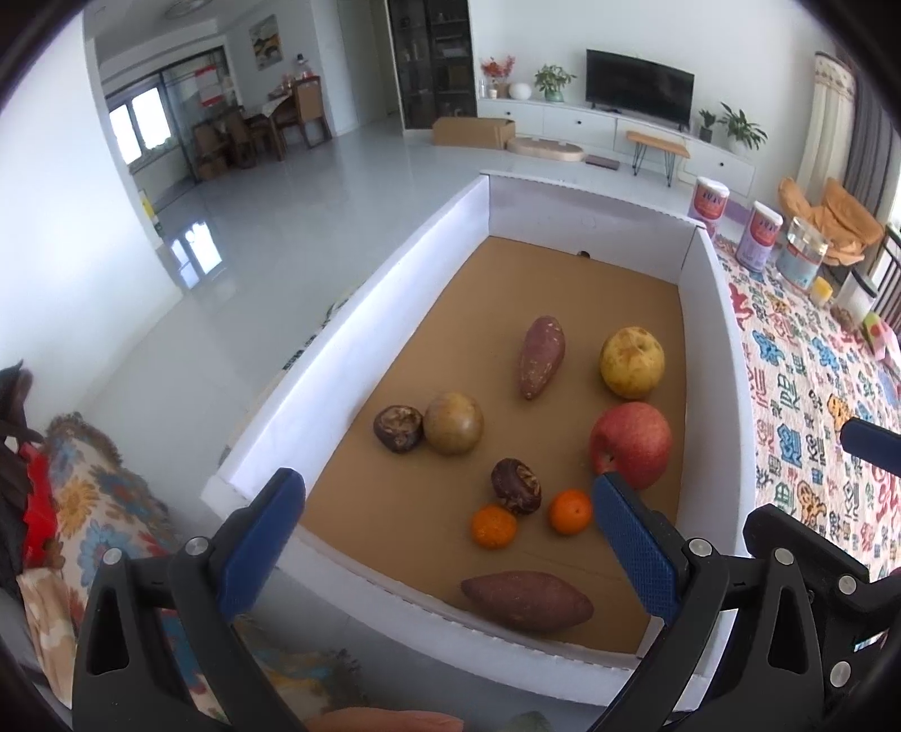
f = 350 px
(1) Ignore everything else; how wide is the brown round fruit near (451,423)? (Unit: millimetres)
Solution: roughly 46 millimetres
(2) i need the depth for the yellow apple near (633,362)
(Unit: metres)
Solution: roughly 0.261 metres
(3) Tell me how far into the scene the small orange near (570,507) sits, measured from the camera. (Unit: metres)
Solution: roughly 0.217 metres
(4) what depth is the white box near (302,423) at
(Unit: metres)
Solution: roughly 0.233 metres
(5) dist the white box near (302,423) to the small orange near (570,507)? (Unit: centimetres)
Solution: roughly 19.8 centimetres
